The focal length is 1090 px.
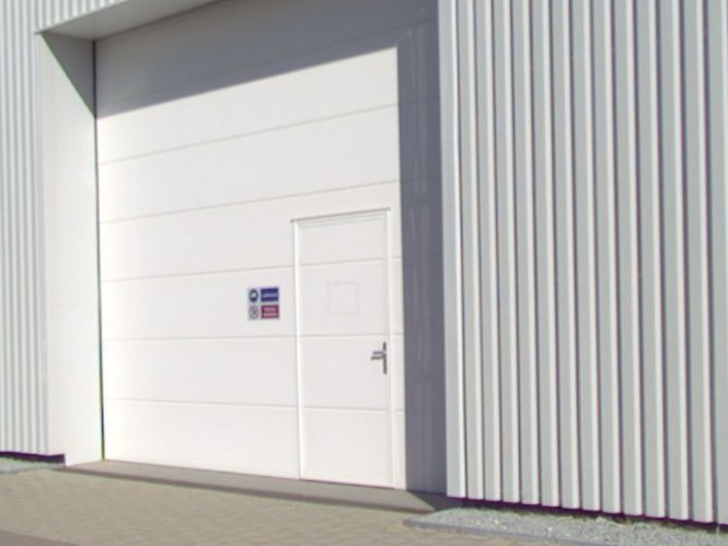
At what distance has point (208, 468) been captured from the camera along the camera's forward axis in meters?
10.3

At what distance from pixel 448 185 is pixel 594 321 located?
1473mm

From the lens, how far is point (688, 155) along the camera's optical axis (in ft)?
22.0

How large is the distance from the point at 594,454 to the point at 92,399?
6170 mm

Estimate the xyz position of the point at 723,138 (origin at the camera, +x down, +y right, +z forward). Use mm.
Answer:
(-763, 2100, 6540)

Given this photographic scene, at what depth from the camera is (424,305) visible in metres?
8.71

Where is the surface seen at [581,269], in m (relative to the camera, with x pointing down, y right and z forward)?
(-0.02, 1.40, 7.12)

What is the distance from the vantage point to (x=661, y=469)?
22.0 feet

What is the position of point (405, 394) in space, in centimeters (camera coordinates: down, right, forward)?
(96, 33, 881)

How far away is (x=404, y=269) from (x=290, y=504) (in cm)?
210

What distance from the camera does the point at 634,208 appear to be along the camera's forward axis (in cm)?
688

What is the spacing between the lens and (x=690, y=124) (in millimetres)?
6732

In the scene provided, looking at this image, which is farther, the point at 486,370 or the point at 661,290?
the point at 486,370

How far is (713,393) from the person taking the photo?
6.53m

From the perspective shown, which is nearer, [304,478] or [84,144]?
[304,478]

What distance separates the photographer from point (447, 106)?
7.82 metres

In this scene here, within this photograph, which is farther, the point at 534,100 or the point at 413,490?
the point at 413,490

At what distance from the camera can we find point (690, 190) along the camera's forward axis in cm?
670

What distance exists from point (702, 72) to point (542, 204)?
4.16 ft

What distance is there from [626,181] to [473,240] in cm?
120

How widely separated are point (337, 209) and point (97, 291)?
3.41 meters

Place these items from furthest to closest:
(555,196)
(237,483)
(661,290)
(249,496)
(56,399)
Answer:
(56,399), (237,483), (249,496), (555,196), (661,290)

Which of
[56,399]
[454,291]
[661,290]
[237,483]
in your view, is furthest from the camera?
[56,399]
